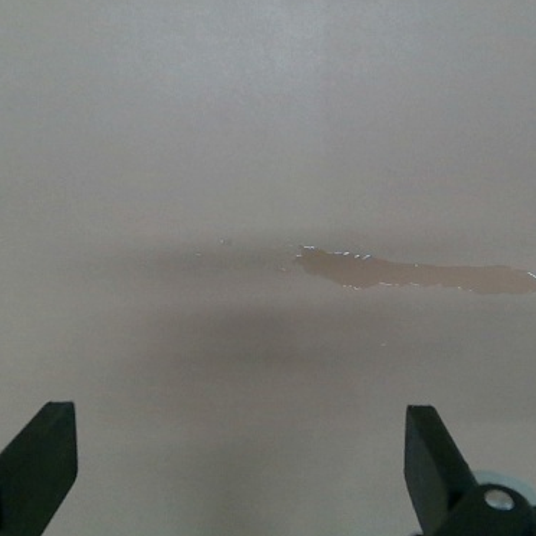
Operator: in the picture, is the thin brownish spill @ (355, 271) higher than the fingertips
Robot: Yes.
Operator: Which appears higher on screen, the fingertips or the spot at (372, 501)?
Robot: In the picture, the fingertips appear higher than the spot at (372, 501).
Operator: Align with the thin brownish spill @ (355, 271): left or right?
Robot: My answer: right.
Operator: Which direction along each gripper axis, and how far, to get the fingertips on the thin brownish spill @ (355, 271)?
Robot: Move 8.9 cm to the right, 4.1 cm down and 41.3 cm forward.
